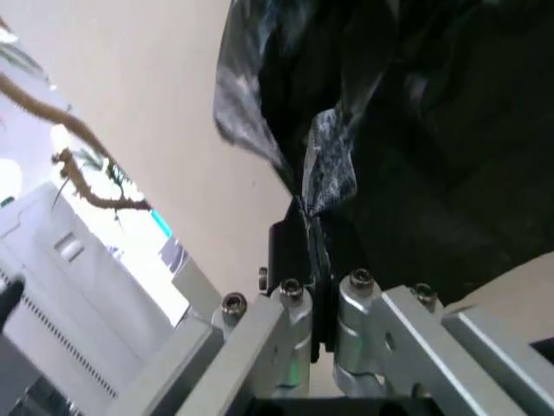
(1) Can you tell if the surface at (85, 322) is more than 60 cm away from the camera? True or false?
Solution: True
